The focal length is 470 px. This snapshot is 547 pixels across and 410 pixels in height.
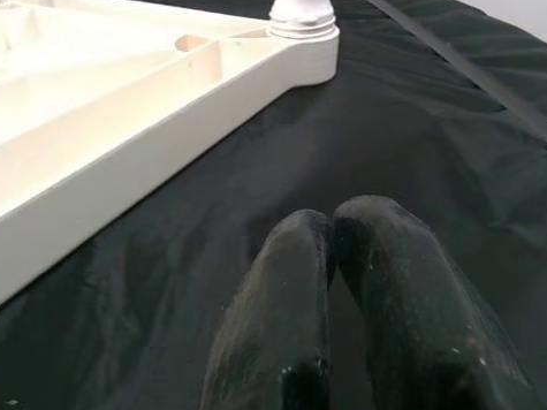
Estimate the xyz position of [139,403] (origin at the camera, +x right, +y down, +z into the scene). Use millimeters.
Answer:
(-36, 54, 132)

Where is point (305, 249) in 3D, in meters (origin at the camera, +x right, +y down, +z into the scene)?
(0.005, 0.007, 0.075)

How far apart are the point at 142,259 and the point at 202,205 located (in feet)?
0.116

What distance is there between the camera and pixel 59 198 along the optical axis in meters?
0.168

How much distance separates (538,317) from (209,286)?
108 millimetres

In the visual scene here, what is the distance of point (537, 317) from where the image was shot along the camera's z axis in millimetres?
144

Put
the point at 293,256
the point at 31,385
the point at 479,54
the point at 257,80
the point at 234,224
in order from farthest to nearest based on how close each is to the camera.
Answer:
the point at 479,54 > the point at 257,80 > the point at 234,224 > the point at 31,385 > the point at 293,256

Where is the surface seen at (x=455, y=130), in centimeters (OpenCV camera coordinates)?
(9.9, -4.0, 24.5)

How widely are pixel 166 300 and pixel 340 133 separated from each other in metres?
0.131

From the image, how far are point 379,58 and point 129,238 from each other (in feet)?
0.821

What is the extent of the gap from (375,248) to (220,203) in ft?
0.420

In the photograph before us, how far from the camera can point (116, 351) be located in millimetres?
145

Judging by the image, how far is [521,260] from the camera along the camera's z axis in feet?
0.538

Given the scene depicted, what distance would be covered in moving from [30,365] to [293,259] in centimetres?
11.0

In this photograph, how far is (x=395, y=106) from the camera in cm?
27.5

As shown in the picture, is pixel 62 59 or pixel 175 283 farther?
pixel 62 59

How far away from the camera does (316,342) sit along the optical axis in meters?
0.058

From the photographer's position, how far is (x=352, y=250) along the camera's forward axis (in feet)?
0.283

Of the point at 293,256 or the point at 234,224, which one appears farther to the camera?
the point at 234,224

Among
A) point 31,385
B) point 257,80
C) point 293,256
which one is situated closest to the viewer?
point 293,256

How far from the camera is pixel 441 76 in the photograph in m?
0.316

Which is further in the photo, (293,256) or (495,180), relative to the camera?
(495,180)

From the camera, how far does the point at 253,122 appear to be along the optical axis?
0.257 m
